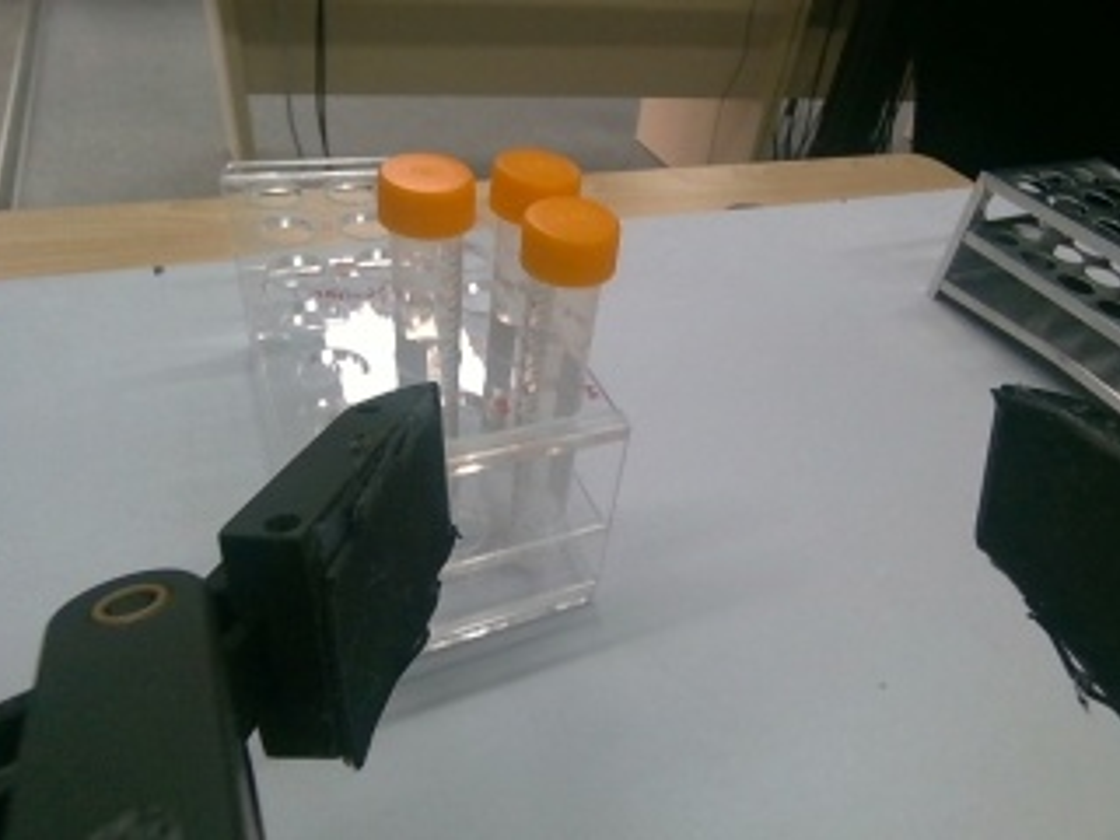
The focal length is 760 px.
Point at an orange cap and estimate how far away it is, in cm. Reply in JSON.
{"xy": [428, 187], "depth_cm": 16.0}
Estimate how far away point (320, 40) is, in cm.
127.7
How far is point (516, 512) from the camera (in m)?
0.20
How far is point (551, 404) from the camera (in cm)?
18.8
